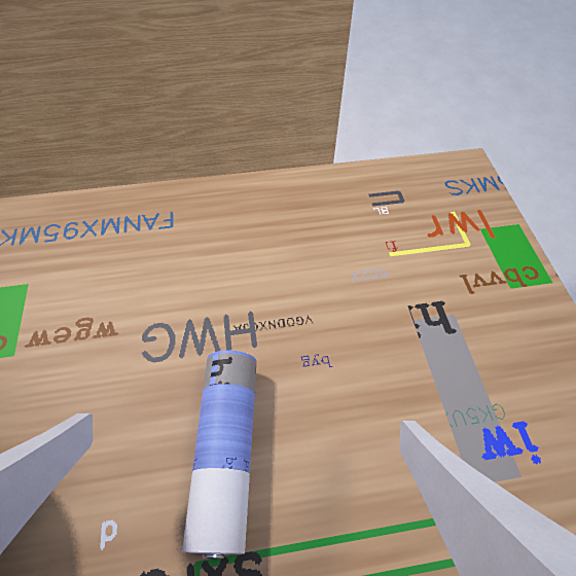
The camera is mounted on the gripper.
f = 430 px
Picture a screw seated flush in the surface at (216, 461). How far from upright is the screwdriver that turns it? Roughly 4 deg.
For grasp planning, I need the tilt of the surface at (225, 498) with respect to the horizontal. Roughly 21 deg.
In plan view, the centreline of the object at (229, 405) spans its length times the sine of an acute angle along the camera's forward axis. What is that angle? Roughly 89 deg.
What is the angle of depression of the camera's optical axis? Roughly 58 deg.
